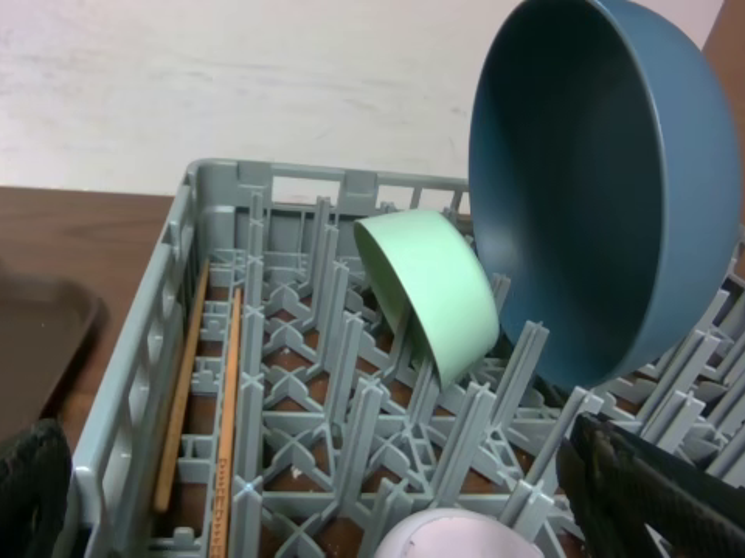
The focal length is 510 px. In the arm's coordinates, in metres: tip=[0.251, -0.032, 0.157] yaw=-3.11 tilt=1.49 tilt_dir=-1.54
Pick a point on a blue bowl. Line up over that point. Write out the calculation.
Blue bowl: pixel (607, 152)
Going straight down, the gripper lands: below the picture
Offset right in the picture ≈ 0.157 m
Offset up in the picture ≈ 0.202 m
Picture right, in the arm's axes = (cos(yaw), sin(yaw)) = (cos(-3.11), sin(-3.11)) = (-1.000, -0.032)
Picture up, in the arm's axes = (-sin(yaw), cos(yaw)) = (0.032, -1.000)
Move = offset right * picture right + offset up * picture up = 0.157 * (-1.000, -0.032) + 0.202 * (0.032, -1.000) = (-0.151, -0.207) m
Goal = tip + move = (0.251, -0.032) + (-0.151, -0.207) = (0.100, -0.239) m
Length of the move = sqrt((-0.151)^2 + (-0.207)^2) = 0.256 m
Already lined up (within 0.02 m)? 0.256 >= 0.02, so no
